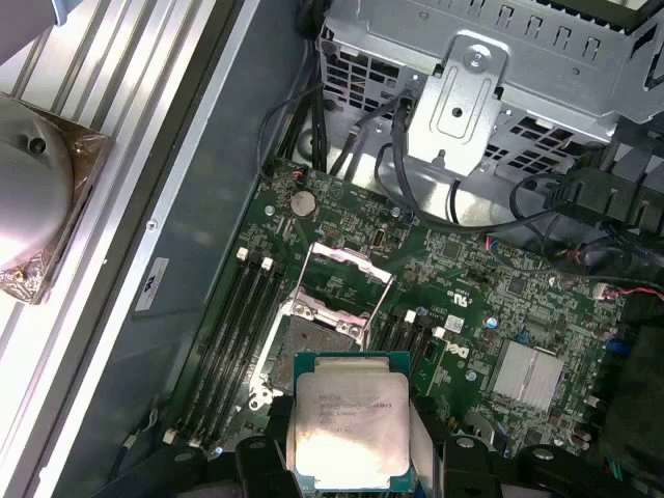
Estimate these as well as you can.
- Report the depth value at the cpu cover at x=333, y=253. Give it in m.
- Looks like 0.279 metres.
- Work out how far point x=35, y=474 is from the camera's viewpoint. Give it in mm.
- Close to 174 millimetres.
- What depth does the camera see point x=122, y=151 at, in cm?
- Point x=122, y=151 sits about 36.0 centimetres away.
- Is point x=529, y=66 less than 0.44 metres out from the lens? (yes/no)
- Yes.
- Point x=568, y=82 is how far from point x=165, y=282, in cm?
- 27.0 centimetres or so.
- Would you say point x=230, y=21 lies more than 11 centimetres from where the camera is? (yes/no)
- Yes.
